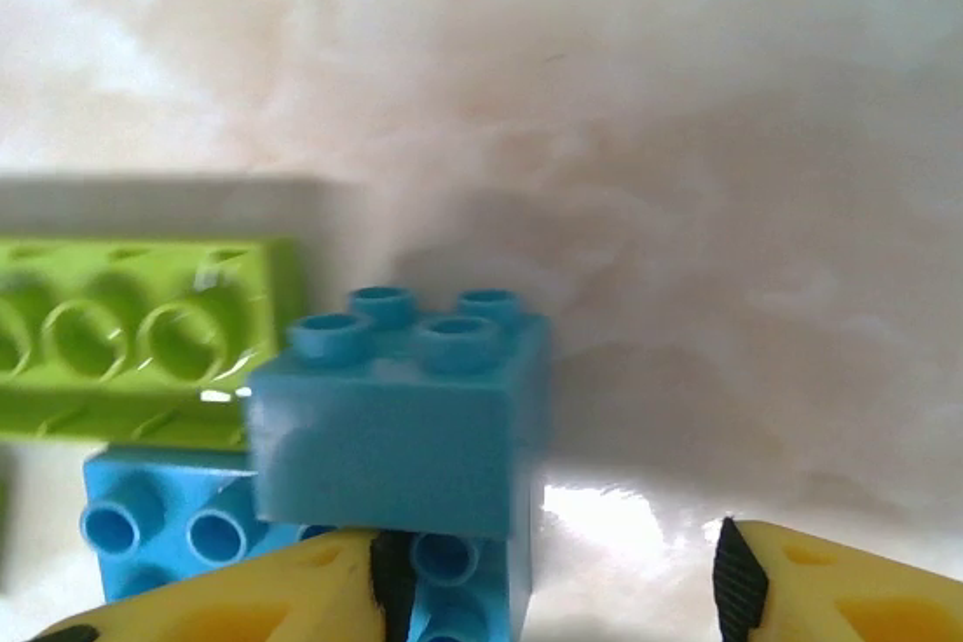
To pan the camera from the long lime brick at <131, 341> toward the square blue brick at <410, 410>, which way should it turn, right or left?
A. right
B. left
A.
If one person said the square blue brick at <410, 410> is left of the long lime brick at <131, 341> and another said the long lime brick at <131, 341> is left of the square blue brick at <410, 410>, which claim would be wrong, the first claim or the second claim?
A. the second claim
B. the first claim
B.
